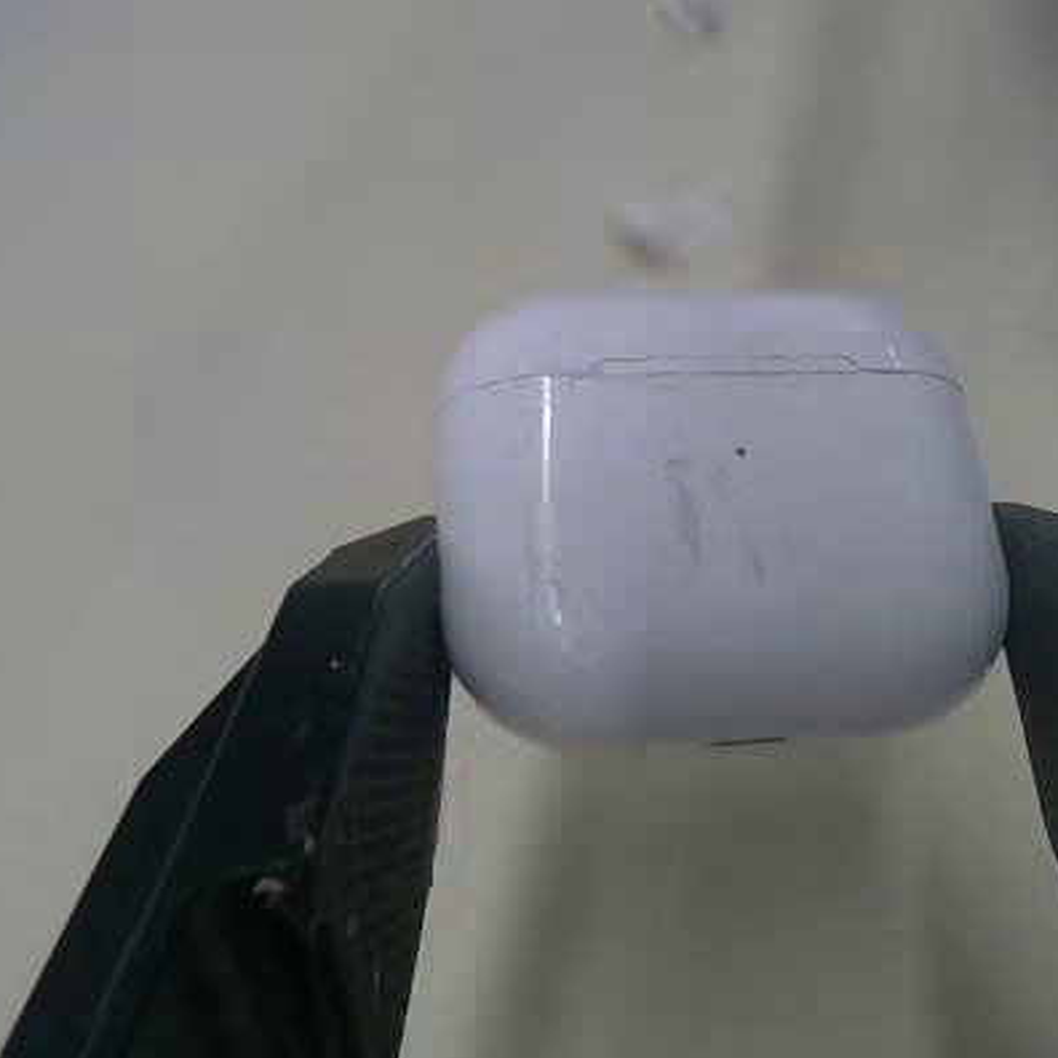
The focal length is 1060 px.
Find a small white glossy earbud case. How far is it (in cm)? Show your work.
Position in the image: (720, 533)
Endpoints: (439, 515), (989, 515)
Apparent size = 989 - 439 = 550 px
Actual size ≈ 4.8 cm
Depth = focal length × actual size / apparent size = 1060 × 4.8 / 550 = 9.3 cm
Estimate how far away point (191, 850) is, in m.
0.06
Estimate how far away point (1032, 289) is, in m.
0.22
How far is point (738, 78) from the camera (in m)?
0.32
